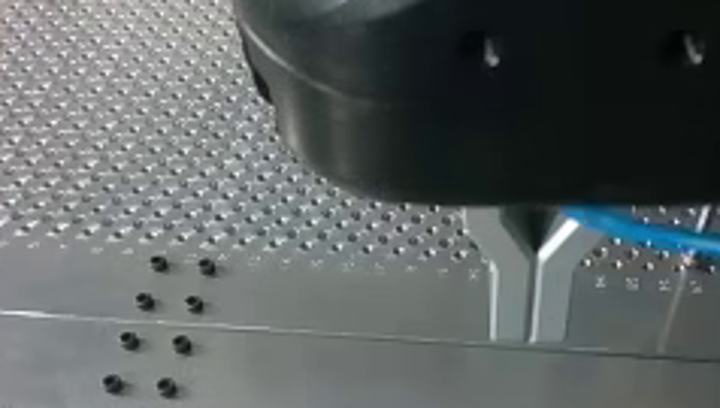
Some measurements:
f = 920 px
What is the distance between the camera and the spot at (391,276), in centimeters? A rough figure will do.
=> 57 centimeters.
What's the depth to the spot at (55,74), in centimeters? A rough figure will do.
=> 74 centimeters.
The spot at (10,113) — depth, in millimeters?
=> 708 millimeters.
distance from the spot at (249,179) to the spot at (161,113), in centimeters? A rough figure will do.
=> 10 centimeters.
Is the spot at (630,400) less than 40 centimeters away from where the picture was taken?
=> No.
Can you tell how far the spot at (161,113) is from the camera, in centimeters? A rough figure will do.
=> 70 centimeters.
